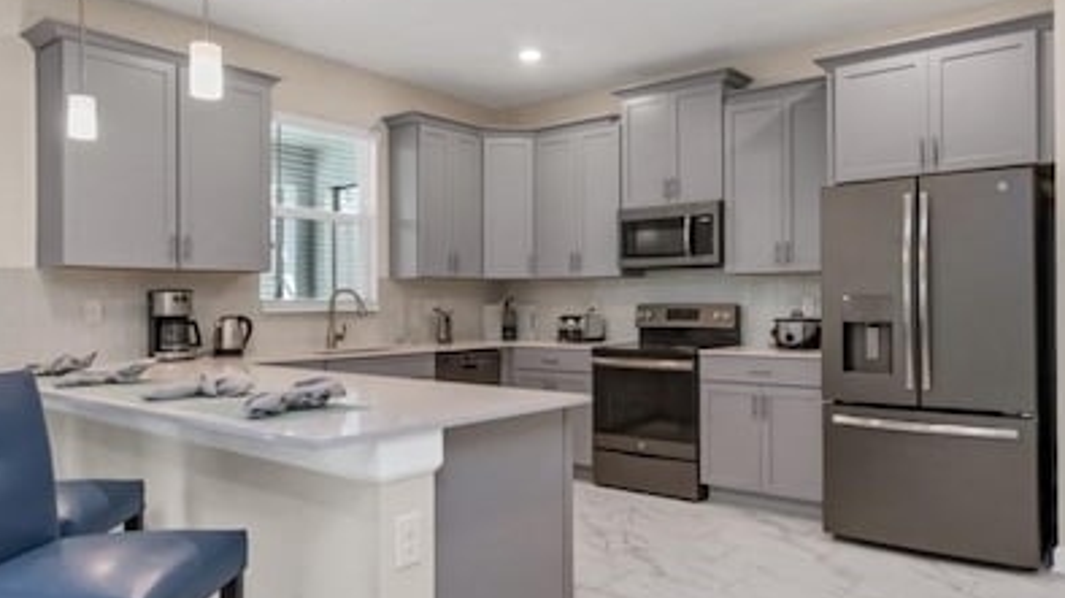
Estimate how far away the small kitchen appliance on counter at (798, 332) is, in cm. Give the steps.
Endpoints: (769, 332), (821, 332)
Real span ~ 30.4 cm
Span in the image = 821 - 769 = 52 px
Focal length ~ 800 px
Depth = focal length * real span / span in the image = 800 * 30.4 / 52 = 467.7 cm
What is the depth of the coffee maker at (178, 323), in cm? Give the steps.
Endpoints: (173, 288), (173, 357)
Real span ~ 36.3 cm
Span in the image = 357 - 288 = 69 px
Depth = focal length * real span / span in the image = 800 * 36.3 / 69 = 420.9 cm
